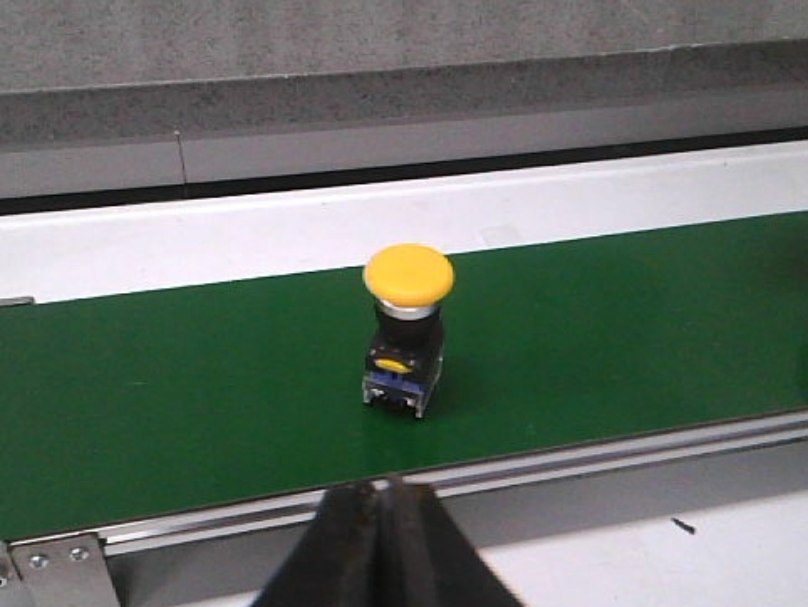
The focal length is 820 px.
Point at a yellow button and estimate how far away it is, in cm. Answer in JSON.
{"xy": [411, 274], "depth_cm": 34.1}
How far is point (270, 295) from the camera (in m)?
0.45
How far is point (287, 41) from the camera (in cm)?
62.1
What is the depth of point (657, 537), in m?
0.43
